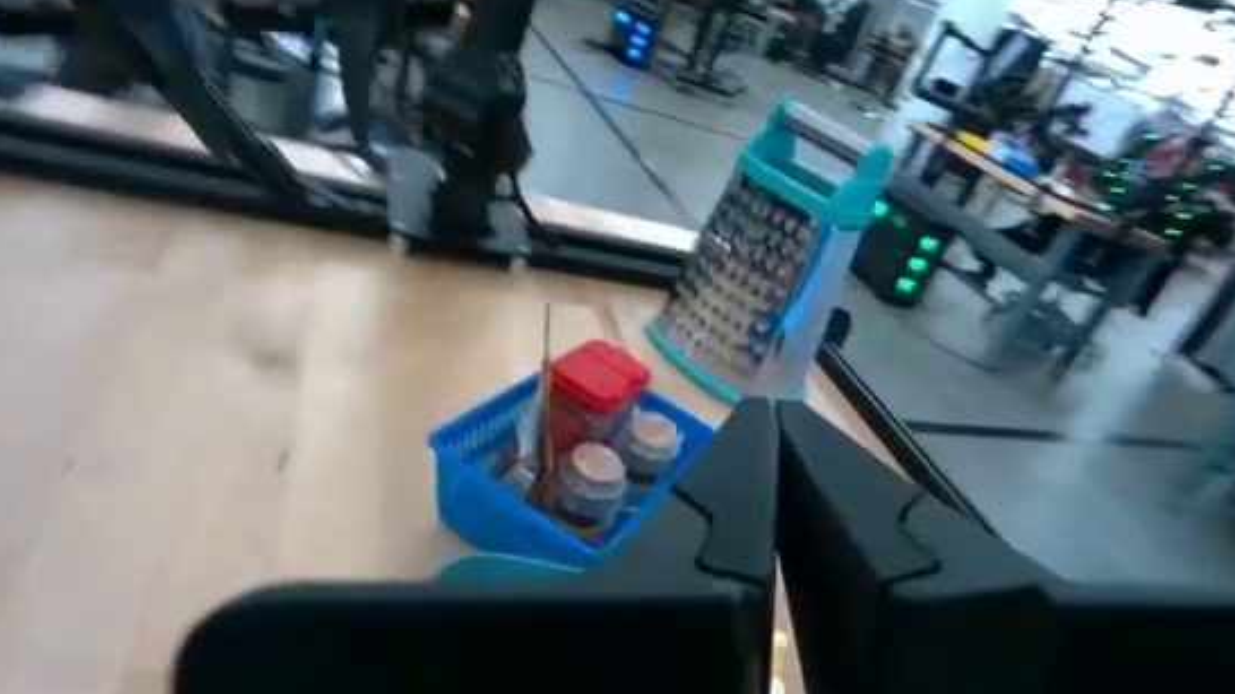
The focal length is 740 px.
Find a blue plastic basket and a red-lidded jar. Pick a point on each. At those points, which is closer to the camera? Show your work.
Blue plastic basket: pixel (489, 514), depth ≈ 37.7 cm
Red-lidded jar: pixel (600, 376), depth ≈ 43.5 cm
Depths: 37.7 < 43.5
Closer: blue plastic basket
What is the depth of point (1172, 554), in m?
2.62
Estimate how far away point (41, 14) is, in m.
0.29
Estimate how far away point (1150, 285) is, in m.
4.08
